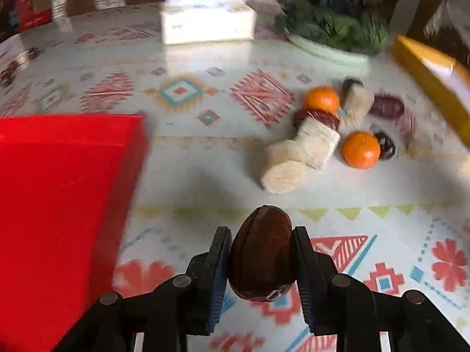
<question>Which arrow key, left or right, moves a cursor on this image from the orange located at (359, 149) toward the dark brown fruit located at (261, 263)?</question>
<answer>left</answer>
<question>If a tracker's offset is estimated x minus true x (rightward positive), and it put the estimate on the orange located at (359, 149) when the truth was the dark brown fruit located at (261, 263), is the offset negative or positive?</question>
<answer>positive</answer>
